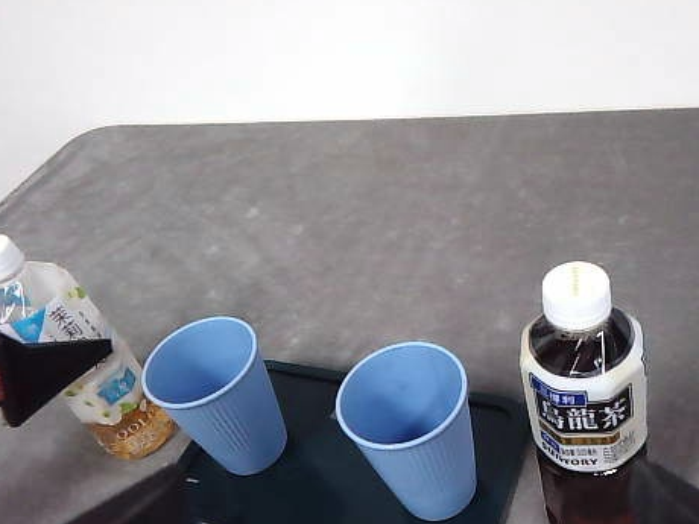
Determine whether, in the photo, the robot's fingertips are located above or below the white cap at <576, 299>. Below
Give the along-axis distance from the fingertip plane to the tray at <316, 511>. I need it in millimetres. 309mm
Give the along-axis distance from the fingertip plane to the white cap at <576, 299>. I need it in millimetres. 186mm
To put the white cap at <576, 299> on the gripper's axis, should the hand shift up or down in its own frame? Down
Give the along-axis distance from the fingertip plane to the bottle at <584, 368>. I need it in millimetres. 186mm
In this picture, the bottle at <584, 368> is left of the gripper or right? Right
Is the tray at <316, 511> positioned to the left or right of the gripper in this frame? Left
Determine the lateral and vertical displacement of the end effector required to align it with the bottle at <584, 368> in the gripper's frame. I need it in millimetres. Right: 81mm, then down: 65mm
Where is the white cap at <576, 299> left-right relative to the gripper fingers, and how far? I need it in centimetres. Right: 7.5cm
